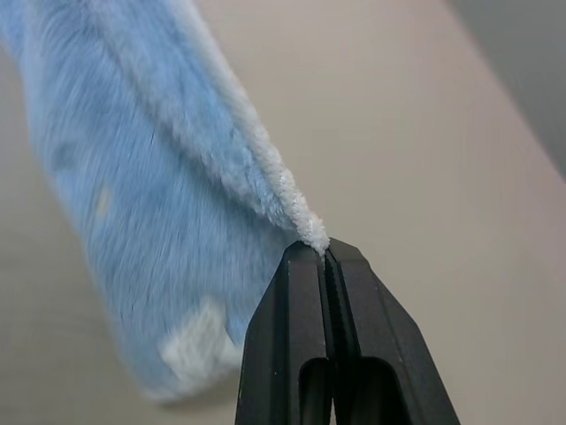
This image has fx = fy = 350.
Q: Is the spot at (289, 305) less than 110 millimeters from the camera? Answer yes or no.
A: yes
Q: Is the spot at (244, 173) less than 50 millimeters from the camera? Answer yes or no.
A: no
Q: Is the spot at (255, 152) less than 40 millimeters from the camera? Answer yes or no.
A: no
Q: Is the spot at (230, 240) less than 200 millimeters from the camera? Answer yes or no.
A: yes
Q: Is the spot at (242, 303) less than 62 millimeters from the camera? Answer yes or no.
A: no
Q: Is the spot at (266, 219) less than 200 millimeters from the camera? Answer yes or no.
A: yes
